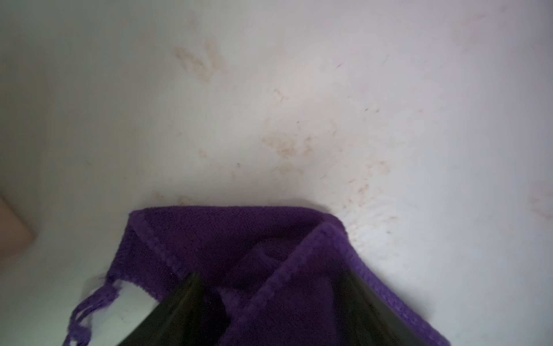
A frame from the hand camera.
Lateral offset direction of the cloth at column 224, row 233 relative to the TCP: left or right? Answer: left
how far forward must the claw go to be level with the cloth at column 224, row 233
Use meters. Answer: 0.009 metres from the fingertips.
